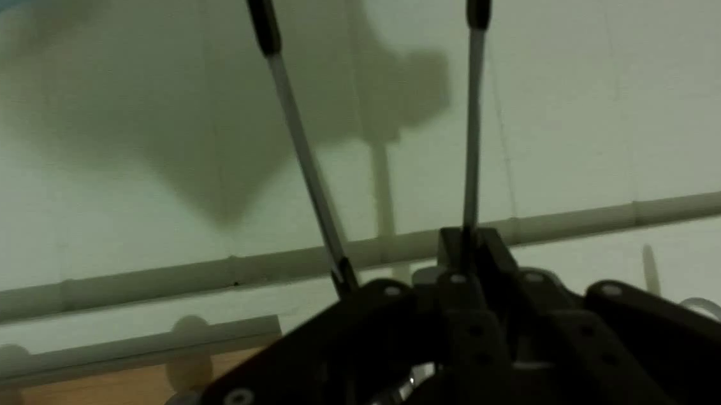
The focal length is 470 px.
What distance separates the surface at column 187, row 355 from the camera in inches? 8.8 inches.
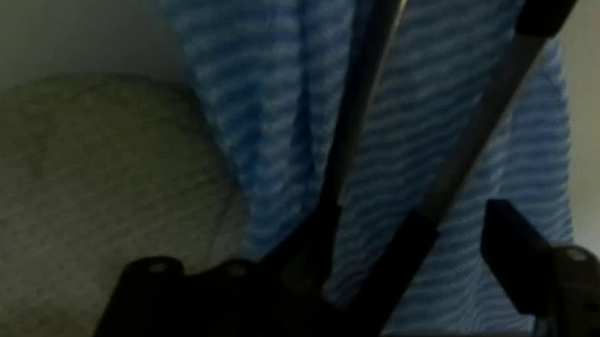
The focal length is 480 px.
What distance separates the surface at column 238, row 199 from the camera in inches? 6.1 inches.
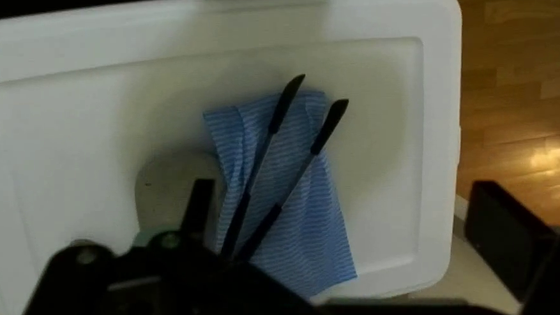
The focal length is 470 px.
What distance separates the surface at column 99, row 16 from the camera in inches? 17.9 inches.
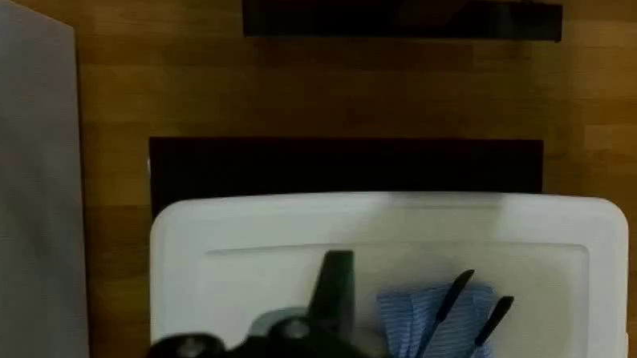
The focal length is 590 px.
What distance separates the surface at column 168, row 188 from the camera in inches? 32.7 inches.
